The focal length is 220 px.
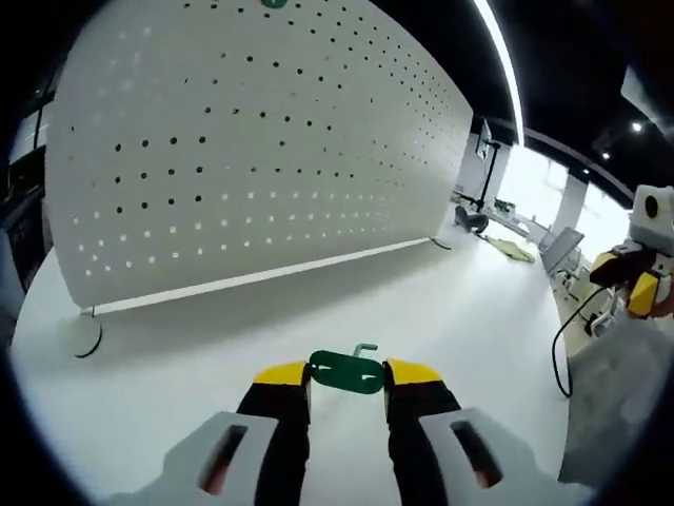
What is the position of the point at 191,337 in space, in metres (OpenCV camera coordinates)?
(-0.132, 0.069, 0.152)

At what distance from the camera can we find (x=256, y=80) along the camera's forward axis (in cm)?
13.6

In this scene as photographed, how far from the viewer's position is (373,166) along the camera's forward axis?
284 millimetres

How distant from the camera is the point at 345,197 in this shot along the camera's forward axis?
0.281 m

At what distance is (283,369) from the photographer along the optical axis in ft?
0.309

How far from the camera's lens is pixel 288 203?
229 mm

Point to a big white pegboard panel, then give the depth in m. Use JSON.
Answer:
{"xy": [242, 148], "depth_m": 0.166}

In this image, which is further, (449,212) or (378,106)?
(449,212)

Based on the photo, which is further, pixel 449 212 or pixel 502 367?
pixel 449 212

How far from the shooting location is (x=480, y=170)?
433.6 cm

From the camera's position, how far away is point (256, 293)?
0.229m

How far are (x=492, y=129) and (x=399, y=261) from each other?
6060 mm

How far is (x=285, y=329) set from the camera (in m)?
0.197

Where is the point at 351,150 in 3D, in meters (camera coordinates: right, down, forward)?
(0.010, -0.130, 0.246)

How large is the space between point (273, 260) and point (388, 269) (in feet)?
0.598

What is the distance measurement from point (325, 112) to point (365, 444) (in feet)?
0.968

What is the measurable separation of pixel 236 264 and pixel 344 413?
0.180 m

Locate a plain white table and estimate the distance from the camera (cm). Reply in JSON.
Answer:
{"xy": [463, 316], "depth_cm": 27.5}

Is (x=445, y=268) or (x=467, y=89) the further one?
(x=467, y=89)
